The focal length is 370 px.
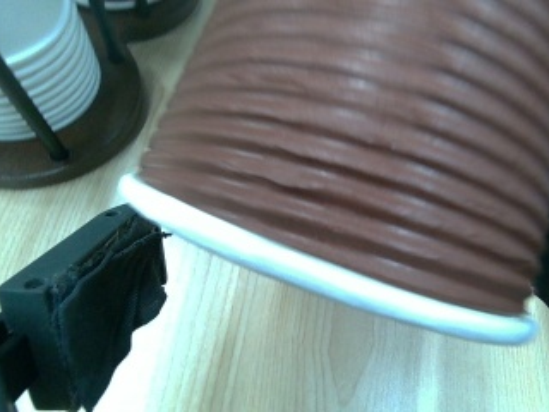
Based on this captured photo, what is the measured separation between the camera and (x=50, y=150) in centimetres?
17.6

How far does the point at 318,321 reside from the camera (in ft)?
0.590

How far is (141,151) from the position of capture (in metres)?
0.205

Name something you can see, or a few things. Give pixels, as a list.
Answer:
- cup (374, 146)

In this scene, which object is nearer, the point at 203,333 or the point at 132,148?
the point at 203,333

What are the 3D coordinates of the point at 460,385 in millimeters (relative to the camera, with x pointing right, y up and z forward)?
(92, -89, 175)

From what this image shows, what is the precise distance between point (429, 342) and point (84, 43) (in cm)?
22.3

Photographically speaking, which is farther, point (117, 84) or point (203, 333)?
point (117, 84)

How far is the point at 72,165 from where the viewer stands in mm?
187

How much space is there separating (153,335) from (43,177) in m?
0.091

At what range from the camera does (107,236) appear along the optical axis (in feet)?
0.246

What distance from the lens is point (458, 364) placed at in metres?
0.179

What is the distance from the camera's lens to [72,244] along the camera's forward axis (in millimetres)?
73

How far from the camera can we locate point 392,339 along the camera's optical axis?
18.1cm

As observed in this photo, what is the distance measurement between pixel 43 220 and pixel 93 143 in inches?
1.70

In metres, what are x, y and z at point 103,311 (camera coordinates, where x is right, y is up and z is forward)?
(-0.031, -0.020, 0.072)
